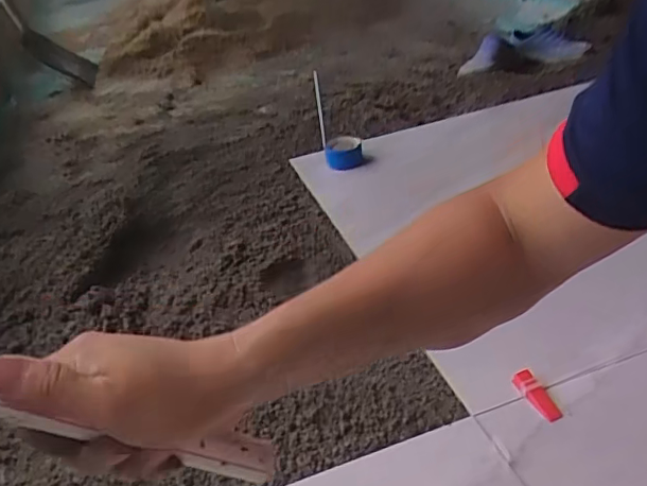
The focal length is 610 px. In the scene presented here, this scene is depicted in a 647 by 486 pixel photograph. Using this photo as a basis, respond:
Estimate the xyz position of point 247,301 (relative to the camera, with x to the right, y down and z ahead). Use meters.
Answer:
(-0.114, 0.089, 0.916)

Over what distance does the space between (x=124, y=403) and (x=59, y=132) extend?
155.5 cm

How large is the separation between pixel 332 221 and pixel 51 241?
0.483 metres

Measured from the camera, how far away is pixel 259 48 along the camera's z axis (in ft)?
7.241

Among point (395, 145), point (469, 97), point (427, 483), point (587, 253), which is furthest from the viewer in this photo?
point (469, 97)

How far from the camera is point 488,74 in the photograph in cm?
163.0

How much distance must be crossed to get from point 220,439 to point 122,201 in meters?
0.833

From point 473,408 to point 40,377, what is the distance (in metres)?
0.515

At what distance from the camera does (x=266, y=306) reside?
91.1 cm

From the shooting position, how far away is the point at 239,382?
12.94 inches

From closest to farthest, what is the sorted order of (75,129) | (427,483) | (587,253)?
(587,253) < (427,483) < (75,129)

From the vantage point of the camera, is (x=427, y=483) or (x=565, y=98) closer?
(x=427, y=483)

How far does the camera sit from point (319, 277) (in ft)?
3.260

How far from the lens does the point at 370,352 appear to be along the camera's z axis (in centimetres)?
37.2

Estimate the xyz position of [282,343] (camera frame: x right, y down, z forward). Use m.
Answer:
(-0.023, 0.056, 0.342)

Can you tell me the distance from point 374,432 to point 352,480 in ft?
0.211

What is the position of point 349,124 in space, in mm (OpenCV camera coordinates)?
(60, -272, 1402)

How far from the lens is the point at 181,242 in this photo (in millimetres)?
1086

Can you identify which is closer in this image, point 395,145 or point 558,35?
point 395,145

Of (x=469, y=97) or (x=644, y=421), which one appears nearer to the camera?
(x=644, y=421)

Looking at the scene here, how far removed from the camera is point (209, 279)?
95.7 cm

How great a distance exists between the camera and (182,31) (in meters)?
2.299

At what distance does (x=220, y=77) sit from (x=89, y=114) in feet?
1.521
